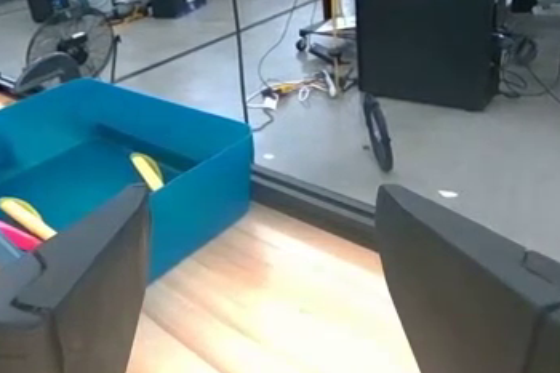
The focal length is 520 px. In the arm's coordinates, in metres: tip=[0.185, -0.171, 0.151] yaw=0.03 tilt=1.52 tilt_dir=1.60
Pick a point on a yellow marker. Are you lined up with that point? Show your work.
Yellow marker: at (15, 205)
Going straight down, the gripper lands: below the image
Offset right in the image: about -0.199 m
Offset up in the image: about 0.274 m
Image right, in the arm's axes = (cos(yaw), sin(yaw)) = (cos(0.03), sin(0.03)) = (1.000, 0.030)
Image up, in the arm's axes = (-sin(yaw), cos(yaw)) = (-0.030, 1.000)
Move = offset right * image right + offset up * image up = -0.199 * (1.000, 0.030) + 0.274 * (-0.030, 1.000) = (-0.207, 0.268) m
New position = tip + move = (0.185, -0.171) + (-0.207, 0.268) = (-0.022, 0.097) m
Distance to move = sqrt((-0.207)^2 + 0.268^2) = 0.339 m
Lined up (within 0.02 m)? 0.339 >= 0.02, so no
